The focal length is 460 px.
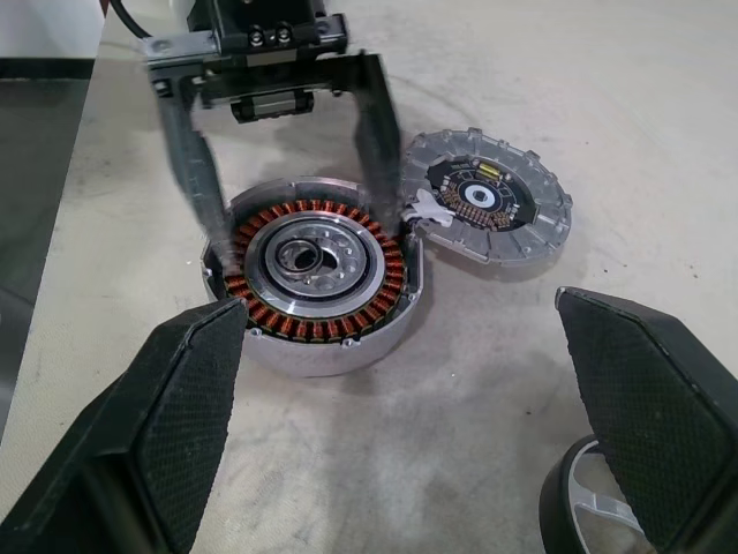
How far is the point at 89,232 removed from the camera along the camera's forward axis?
223mm

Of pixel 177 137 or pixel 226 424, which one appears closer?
pixel 226 424

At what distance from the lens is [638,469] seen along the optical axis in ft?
0.240

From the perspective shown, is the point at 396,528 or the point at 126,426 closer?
the point at 126,426

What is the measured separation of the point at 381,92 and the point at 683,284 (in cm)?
19.8

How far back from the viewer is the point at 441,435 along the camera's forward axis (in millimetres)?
180

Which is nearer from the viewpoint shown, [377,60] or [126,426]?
[126,426]

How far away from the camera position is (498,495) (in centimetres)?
16.8

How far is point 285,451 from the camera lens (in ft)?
0.554

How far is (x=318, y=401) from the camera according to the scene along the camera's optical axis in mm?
182

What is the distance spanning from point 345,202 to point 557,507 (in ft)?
0.510

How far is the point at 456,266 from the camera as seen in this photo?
236mm

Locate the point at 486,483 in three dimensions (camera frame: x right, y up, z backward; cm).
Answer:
(4.6, -7.8, -17.1)

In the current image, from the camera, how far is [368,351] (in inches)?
6.95

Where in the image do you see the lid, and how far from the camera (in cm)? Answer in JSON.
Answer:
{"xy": [490, 208], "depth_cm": 22.9}

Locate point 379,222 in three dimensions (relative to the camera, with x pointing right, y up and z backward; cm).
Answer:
(0.8, 2.6, -21.4)

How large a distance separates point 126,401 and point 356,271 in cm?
13.7

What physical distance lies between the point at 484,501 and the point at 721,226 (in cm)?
24.8
